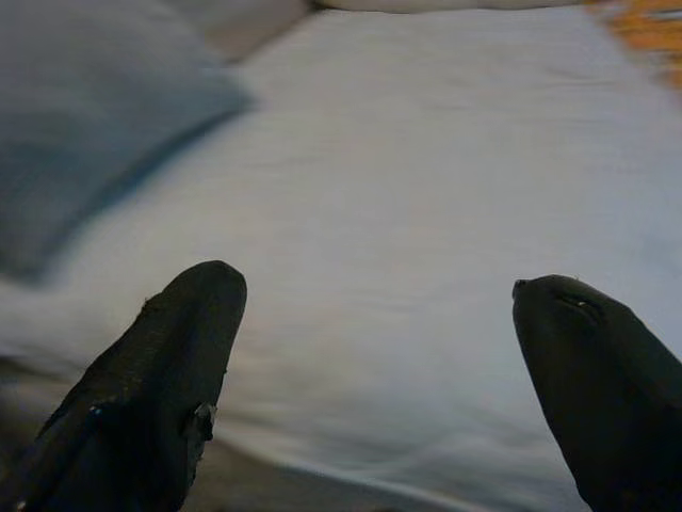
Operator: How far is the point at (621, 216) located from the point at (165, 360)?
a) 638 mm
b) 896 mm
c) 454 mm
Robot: c
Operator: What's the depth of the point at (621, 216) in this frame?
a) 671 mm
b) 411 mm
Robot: b
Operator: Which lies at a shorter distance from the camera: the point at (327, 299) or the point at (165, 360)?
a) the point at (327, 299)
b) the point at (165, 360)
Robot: b
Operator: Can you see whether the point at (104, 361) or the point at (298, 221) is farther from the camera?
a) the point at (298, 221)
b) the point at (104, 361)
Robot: a
